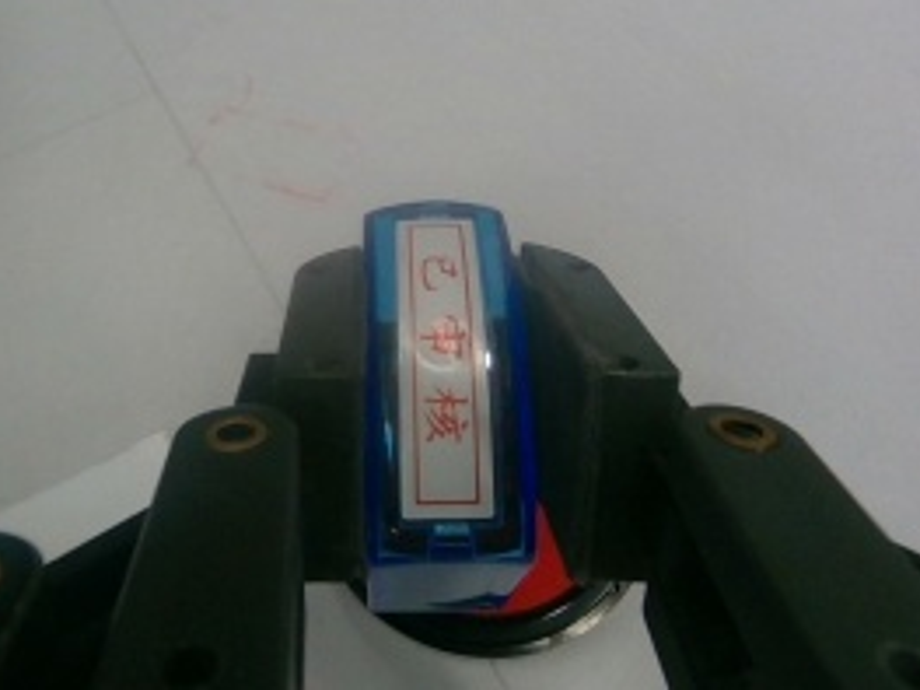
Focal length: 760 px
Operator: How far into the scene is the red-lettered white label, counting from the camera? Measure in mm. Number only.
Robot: 85
